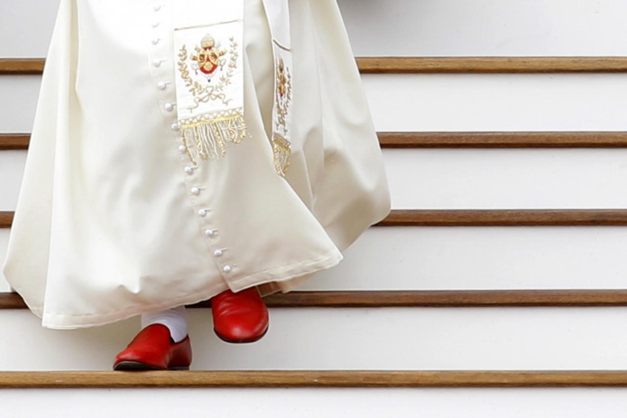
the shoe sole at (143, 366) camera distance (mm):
2557
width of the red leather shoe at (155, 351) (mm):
87
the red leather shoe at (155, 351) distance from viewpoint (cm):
259.0
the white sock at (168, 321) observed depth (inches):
105.7
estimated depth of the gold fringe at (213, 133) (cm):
255.1
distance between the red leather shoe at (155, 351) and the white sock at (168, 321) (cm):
10.9
